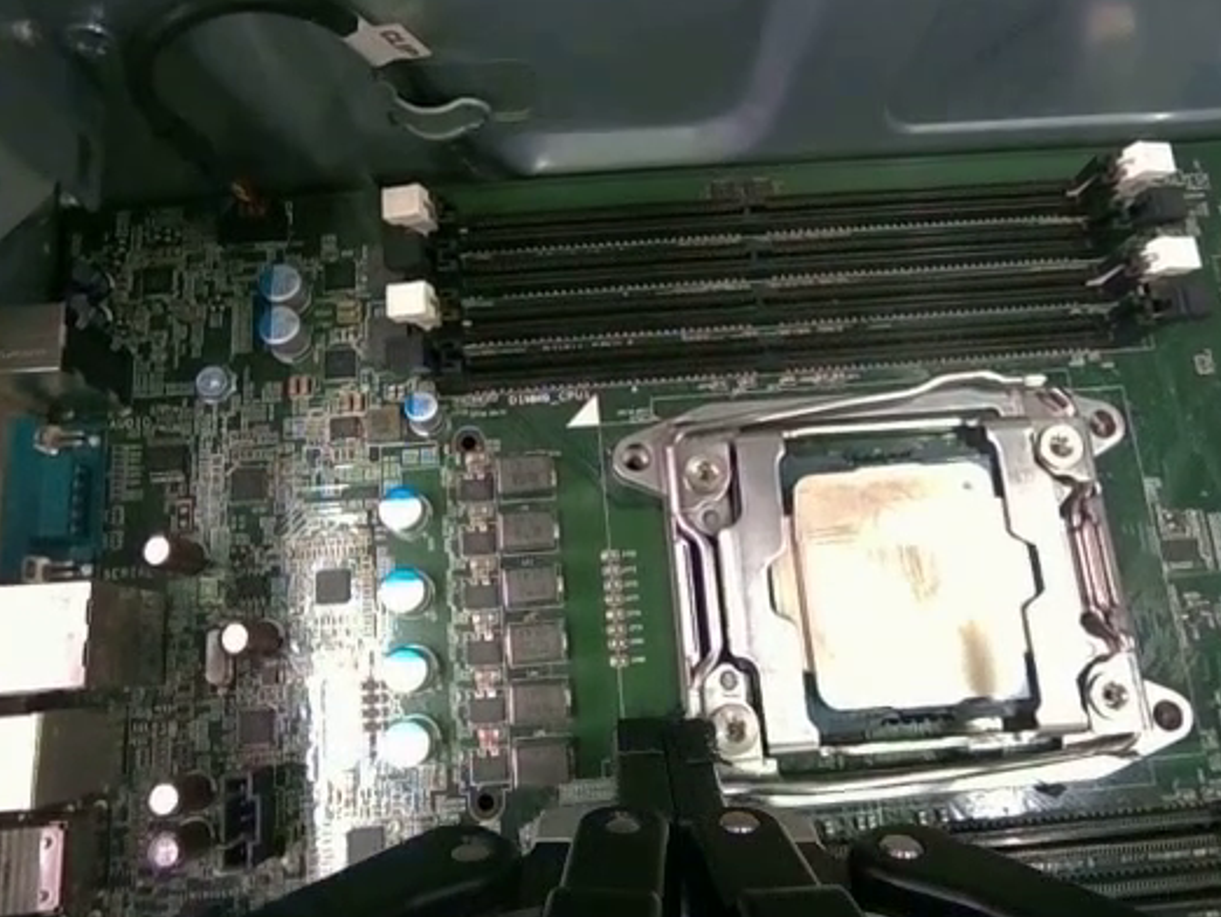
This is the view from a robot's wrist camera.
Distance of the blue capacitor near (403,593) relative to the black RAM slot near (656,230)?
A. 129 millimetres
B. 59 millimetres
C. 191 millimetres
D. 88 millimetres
D
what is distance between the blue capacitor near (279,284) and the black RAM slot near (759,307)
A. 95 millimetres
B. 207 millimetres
A
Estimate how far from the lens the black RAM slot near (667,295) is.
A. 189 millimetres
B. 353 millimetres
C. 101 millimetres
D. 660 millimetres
A
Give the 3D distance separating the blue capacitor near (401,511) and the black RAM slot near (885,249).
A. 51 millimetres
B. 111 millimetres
B
